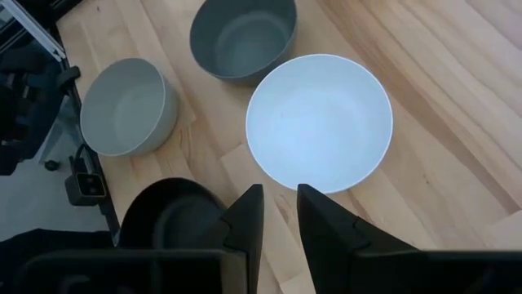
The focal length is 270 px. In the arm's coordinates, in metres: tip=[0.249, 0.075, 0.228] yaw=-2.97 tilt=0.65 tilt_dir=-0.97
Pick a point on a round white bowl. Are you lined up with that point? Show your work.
Round white bowl: at (320, 118)
Where the gripper would land if it went straight down: (325, 205)
Gap right in the image ≈ 0.000 m
Gap up in the image ≈ 0.113 m
Image right, in the arm's axes = (cos(yaw), sin(yaw)) = (cos(-2.97), sin(-2.97)) = (-0.985, -0.171)
Image up, in the arm's axes = (-sin(yaw), cos(yaw)) = (0.171, -0.985)
Move = gap right × image right + gap up × image up = 0.000 × (-0.985, -0.171) + 0.113 × (0.171, -0.985) = (0.019, -0.111) m
Target = tip + move = (0.249, 0.075) + (0.019, -0.111) = (0.268, -0.036) m
Distance to move = √(0.019² + (-0.111)²) = 0.113 m
Lined up (within 0.02 m)? 0.113 ≥ 0.02, so no
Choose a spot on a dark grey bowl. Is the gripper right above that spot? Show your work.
Dark grey bowl: at (243, 28)
Where the gripper would land if it went straight down: (325, 205)
Gap right in the image ≈ -0.116 m
Gap up in the image ≈ 0.282 m
Image right, in the arm's axes = (cos(yaw), sin(yaw)) = (cos(-2.97), sin(-2.97)) = (-0.985, -0.171)
Image up, in the arm's axes = (-sin(yaw), cos(yaw)) = (0.171, -0.985)
Move = gap right × image right + gap up × image up = -0.116 × (-0.985, -0.171) + 0.282 × (0.171, -0.985) = (0.162, -0.258) m
Target = tip + move = (0.249, 0.075) + (0.162, -0.258) = (0.411, -0.183) m
Distance to move = √(0.162² + (-0.258)²) = 0.305 m
Lined up (within 0.02 m)? 0.305 ≥ 0.02, so no
